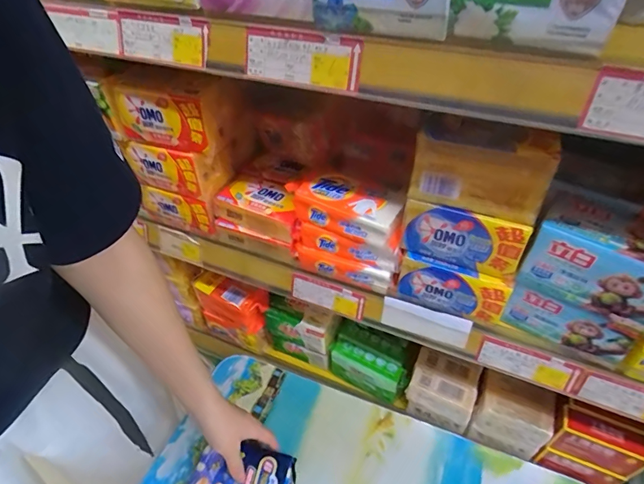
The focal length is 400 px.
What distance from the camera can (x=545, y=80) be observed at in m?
0.241

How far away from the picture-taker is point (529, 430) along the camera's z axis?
527mm

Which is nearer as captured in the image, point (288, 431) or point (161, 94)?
point (161, 94)

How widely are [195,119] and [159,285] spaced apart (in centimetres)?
16.9

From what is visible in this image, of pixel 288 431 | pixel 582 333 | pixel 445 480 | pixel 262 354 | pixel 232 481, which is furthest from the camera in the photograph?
pixel 262 354

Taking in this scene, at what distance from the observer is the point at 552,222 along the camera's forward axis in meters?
0.334

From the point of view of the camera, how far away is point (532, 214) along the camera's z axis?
329mm

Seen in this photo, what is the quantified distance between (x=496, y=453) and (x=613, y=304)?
1.103ft

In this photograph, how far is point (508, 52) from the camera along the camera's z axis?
0.239 metres

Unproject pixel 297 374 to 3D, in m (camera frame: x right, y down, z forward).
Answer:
(-0.040, 0.222, 0.675)

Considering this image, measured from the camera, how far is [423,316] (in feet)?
1.453

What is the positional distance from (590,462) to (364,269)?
1.292ft

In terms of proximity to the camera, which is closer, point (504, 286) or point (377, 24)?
point (377, 24)

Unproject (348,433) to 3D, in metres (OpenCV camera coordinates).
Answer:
(0.040, 0.283, 0.592)

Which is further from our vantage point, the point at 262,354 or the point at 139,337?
the point at 262,354

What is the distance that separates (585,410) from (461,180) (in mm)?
380

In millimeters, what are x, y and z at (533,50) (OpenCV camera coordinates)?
(127, -114, 240)

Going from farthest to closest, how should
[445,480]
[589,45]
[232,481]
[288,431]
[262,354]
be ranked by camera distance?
[262,354]
[288,431]
[445,480]
[232,481]
[589,45]

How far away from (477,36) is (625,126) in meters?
0.101

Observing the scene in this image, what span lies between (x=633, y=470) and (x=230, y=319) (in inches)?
22.57

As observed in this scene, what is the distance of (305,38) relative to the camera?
0.286 metres

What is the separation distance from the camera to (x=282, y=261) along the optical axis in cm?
49.5

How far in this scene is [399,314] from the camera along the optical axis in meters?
0.455
